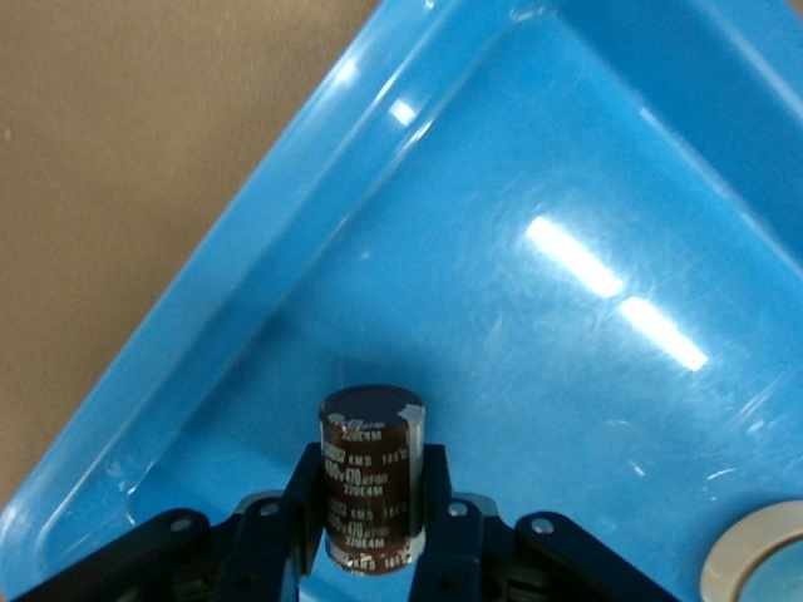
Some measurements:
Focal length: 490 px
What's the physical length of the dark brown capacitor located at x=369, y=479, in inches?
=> 2.0
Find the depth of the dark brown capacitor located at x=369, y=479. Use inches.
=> 5.0
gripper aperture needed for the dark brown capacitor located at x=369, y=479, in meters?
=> 0.026
